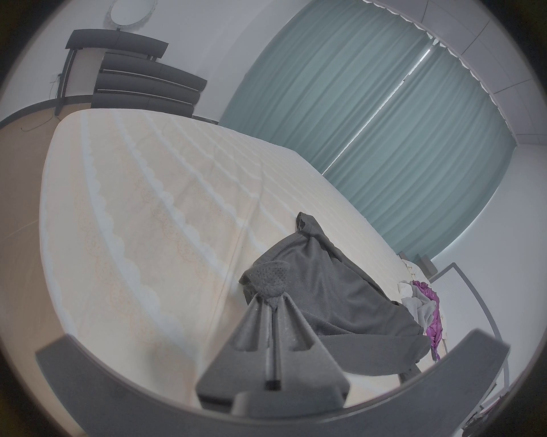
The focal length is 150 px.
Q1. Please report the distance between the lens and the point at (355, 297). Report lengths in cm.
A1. Roughly 23.8 cm from the viewpoint.

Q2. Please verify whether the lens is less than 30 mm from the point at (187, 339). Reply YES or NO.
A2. NO

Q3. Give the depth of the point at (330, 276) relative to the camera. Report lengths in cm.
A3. Close to 23.4 cm.

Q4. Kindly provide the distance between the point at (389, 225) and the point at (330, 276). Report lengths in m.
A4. Looks like 1.636 m.

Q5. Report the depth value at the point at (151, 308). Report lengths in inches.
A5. 3.4 in, roughly.

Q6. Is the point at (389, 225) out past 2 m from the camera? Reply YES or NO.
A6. NO

